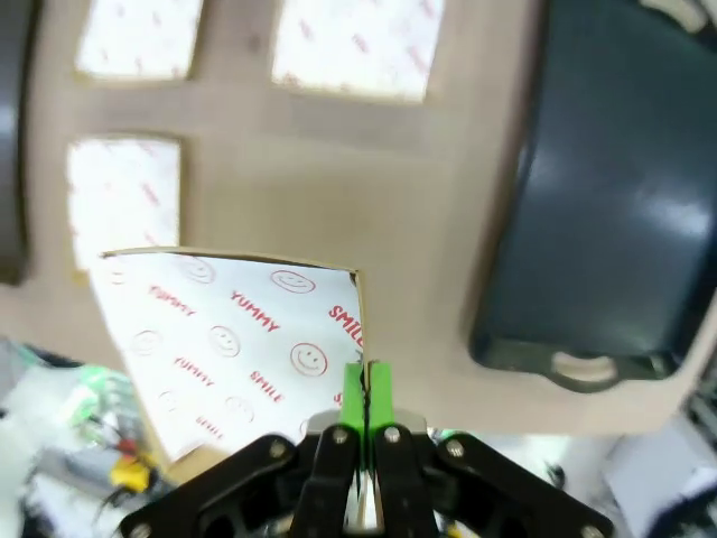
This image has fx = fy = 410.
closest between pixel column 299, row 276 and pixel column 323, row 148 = pixel column 299, row 276
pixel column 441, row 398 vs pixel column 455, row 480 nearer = pixel column 455, row 480
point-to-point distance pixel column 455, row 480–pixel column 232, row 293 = 10 cm
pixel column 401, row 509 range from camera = 8 cm
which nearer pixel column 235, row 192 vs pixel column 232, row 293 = pixel column 232, row 293
